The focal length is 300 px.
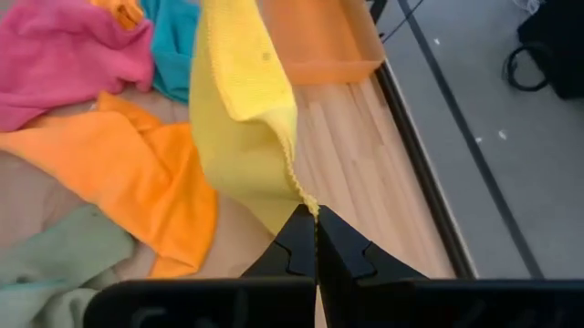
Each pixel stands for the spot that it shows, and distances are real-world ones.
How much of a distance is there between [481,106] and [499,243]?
2.747 ft

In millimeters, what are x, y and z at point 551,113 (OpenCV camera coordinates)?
(1683, -335, 1894)

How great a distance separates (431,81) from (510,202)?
2.700 ft

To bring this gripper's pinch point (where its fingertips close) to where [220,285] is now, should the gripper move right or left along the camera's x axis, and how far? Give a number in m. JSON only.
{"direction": "left", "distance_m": 0.019}

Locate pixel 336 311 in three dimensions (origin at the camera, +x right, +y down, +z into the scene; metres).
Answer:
(0.012, 0.037, 0.076)

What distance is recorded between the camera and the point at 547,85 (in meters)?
1.982

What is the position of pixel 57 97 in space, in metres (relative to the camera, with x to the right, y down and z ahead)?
(-0.350, -0.101, 0.439)

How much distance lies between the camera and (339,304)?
0.073 meters

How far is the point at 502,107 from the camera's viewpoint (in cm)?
183.9

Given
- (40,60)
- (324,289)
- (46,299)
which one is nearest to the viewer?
(324,289)

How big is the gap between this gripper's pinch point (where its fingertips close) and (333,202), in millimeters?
372

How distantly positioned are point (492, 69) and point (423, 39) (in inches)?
19.70

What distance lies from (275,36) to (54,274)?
509 millimetres

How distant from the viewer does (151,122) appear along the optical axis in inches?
18.22

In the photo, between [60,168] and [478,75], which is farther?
[478,75]

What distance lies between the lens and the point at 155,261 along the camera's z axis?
393mm

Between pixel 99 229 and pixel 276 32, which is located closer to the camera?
pixel 99 229

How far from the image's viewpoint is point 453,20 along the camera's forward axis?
2.073 m

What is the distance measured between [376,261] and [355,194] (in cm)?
43.1

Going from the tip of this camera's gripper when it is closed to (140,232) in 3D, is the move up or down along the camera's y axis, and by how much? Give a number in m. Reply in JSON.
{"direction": "down", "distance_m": 0.068}

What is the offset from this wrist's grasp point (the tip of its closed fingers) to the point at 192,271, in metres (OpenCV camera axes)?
(-0.142, 0.124, 0.285)

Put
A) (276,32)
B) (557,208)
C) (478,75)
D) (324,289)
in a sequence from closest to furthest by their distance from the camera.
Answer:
1. (324,289)
2. (276,32)
3. (557,208)
4. (478,75)

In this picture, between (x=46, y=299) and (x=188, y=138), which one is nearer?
(x=46, y=299)

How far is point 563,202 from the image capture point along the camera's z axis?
1653 millimetres

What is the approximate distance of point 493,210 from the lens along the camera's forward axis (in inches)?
61.62

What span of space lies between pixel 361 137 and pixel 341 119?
0.048m

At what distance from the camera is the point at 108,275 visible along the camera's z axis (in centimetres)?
36.6
